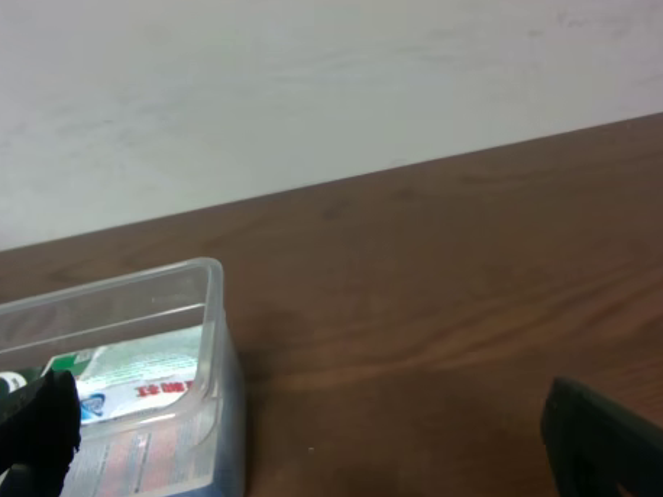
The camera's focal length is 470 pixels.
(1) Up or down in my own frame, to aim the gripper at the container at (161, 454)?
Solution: Down
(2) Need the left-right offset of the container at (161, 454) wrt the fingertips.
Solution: 7.8 cm left
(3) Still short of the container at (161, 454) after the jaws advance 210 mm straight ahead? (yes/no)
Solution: No
